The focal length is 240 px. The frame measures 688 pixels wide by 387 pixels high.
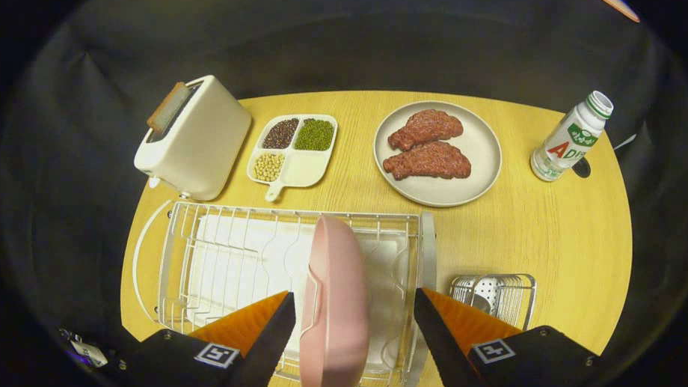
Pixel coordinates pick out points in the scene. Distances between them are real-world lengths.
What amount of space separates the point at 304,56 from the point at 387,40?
16.9 centimetres

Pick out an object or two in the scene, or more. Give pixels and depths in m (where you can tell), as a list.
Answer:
- white wire dish rack [220, 262]
- tabletop [542, 232]: 0.274 m
- pink oval plastic plate [334, 307]

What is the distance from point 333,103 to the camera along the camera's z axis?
0.480 meters

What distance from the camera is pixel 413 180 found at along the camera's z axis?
357mm

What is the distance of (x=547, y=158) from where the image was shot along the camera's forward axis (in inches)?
10.63

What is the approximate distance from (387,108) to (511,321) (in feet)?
1.518

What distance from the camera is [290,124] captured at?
458mm

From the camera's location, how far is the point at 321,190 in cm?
38.5

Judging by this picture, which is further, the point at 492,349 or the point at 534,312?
the point at 534,312

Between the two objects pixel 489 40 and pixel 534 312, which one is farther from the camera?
pixel 489 40

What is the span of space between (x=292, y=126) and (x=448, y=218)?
33.9 cm

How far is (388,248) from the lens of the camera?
315 mm

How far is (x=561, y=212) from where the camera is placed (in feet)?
0.912

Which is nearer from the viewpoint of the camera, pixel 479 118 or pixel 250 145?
pixel 479 118

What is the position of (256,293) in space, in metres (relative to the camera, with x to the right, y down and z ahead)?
(-0.133, 0.170, 0.321)

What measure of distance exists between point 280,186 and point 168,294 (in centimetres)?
34.3

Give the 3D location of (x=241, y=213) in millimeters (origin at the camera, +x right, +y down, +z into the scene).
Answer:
(-172, 38, 386)

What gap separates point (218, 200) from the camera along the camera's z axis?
42.8cm
